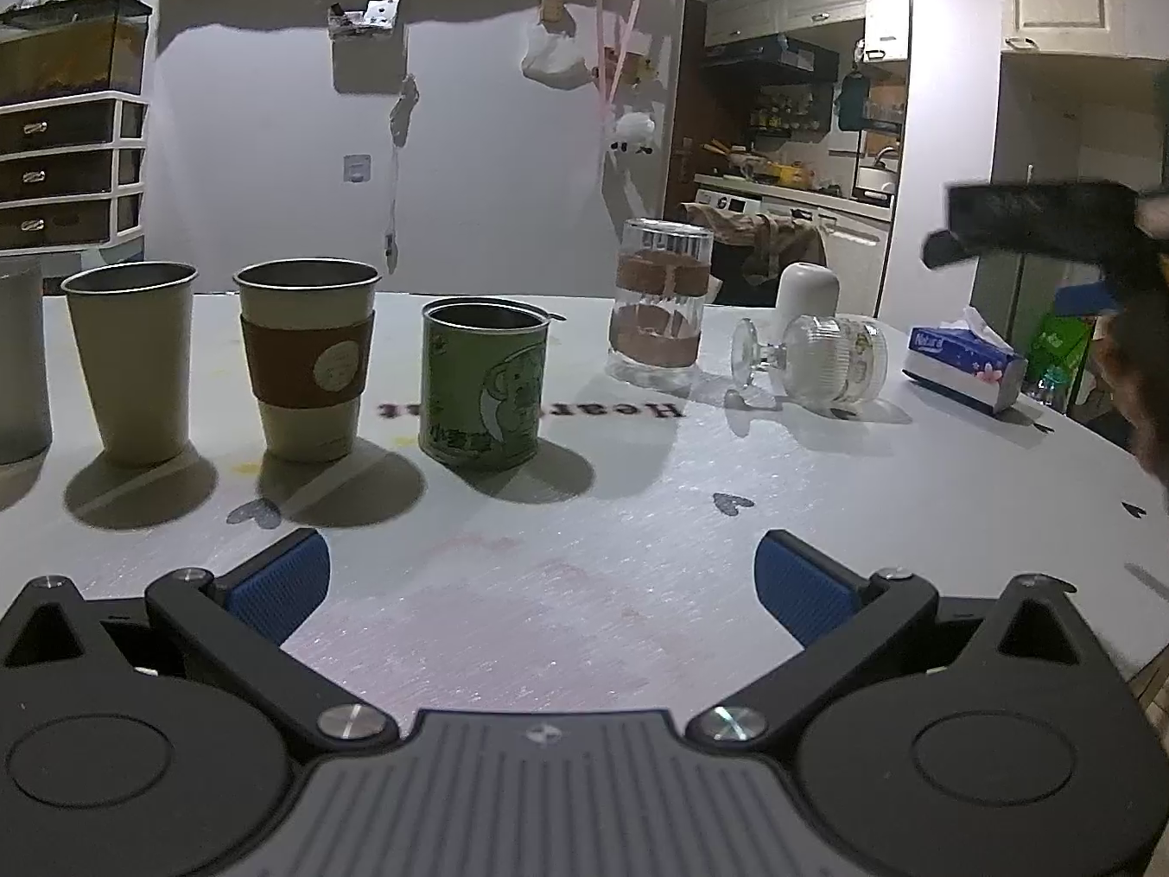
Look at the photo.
- With one ping from a sonar on the camera, would it pick up the echo off the fish tank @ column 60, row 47 after the one off the plain metal cup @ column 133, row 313?
- yes
- If someone said the plain metal cup is farther from the camera than the fish tank, would they be right or wrong?
- wrong
- If I poke the plain metal cup on its left side, will it slide toward the centre of the photo?
- yes
- After spinning the image half a turn, is the plain metal cup on the right-hand side?
- yes
